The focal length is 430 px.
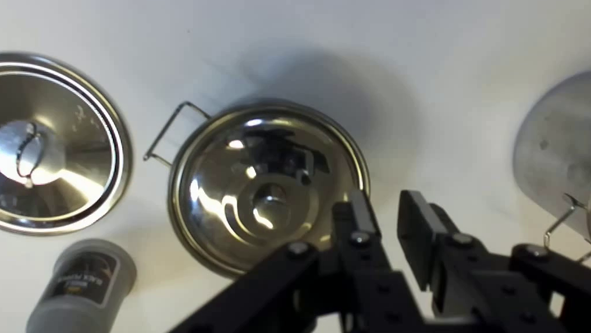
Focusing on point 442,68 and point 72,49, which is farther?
point 442,68

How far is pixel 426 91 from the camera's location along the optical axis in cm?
23.7

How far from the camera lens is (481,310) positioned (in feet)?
0.328

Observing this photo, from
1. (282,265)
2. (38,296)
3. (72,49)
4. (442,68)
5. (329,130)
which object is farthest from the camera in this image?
(38,296)

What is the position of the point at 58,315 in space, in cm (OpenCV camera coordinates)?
(-10.9, 6.8, 19.8)

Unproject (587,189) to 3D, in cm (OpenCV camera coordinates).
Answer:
(13.9, 1.1, 19.9)

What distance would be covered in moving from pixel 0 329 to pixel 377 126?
0.258m

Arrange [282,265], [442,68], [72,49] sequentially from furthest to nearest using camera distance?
[442,68] > [72,49] > [282,265]

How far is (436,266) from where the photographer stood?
136 mm

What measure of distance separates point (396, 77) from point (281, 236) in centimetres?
10.7

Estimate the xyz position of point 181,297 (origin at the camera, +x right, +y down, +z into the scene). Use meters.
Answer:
(-0.072, 0.082, 0.269)

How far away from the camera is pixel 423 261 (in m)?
0.147

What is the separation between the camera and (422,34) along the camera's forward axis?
225 mm

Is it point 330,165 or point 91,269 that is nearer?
point 330,165

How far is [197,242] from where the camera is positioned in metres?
0.205

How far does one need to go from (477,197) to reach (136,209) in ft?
0.680

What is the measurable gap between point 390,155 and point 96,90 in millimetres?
162

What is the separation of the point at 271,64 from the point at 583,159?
0.161m

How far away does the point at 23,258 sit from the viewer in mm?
247

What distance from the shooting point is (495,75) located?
0.783ft

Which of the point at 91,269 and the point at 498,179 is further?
the point at 498,179

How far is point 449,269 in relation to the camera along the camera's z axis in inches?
4.87

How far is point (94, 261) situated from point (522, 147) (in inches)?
9.87
